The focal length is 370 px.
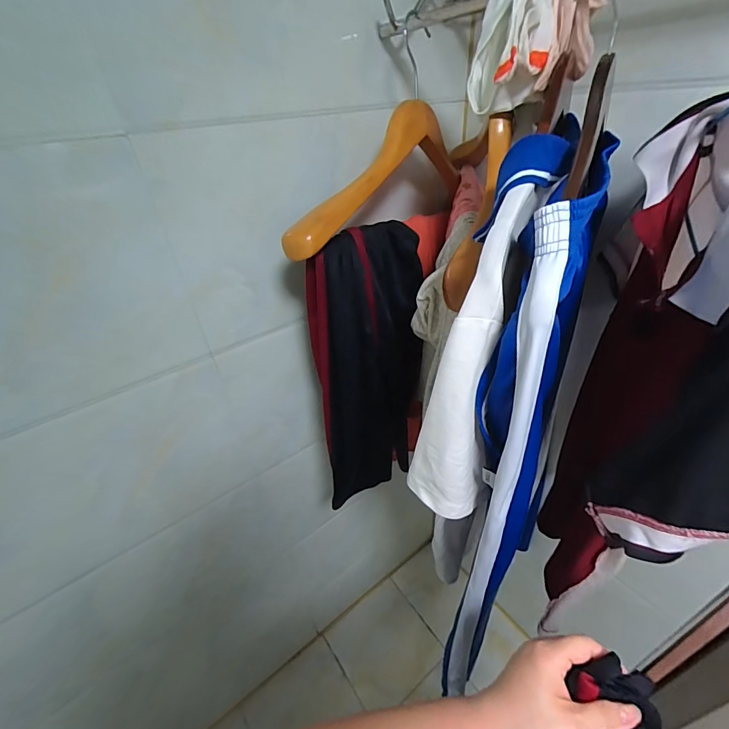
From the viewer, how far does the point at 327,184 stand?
0.581m

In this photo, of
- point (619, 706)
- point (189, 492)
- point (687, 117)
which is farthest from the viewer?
point (189, 492)

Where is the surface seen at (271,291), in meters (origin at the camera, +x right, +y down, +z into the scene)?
(-0.150, -0.118, 0.595)

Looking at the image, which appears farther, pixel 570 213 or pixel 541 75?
pixel 541 75

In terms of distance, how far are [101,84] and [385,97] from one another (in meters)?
0.372

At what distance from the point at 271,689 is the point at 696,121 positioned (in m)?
1.553

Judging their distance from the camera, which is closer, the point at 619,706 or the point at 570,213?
the point at 570,213

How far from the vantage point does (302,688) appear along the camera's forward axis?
43.89 inches

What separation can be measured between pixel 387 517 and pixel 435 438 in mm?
868

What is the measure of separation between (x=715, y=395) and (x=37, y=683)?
3.381ft

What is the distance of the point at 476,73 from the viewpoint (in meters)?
0.391

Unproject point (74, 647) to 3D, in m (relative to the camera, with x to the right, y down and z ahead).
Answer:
(-0.514, 0.502, 0.651)

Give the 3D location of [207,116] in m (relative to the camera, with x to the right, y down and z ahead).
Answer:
(-0.191, -0.302, 0.448)

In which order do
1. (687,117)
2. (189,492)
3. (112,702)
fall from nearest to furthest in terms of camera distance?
1. (687,117)
2. (189,492)
3. (112,702)

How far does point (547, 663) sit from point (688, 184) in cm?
46.3

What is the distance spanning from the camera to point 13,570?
539mm

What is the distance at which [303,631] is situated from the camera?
116.6 cm

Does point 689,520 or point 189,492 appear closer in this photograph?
point 689,520

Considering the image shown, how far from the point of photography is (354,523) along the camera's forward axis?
3.407 feet

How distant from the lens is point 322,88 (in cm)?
50.9

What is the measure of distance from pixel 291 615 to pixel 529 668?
0.965 m

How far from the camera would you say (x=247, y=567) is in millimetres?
840

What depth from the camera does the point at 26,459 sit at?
474 millimetres
